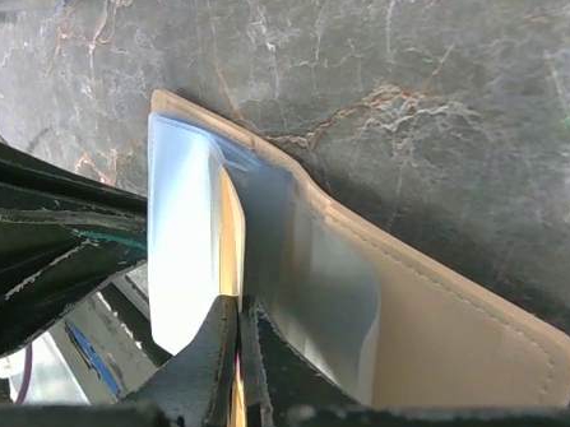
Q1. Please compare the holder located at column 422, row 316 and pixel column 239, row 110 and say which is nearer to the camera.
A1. the holder located at column 422, row 316

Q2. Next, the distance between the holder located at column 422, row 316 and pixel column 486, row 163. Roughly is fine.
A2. 4 cm

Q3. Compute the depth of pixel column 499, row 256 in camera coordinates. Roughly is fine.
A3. 10 cm

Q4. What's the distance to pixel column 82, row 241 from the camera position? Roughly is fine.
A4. 19 cm

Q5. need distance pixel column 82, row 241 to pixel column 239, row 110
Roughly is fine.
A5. 7 cm

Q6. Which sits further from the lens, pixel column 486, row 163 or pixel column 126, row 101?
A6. pixel column 126, row 101

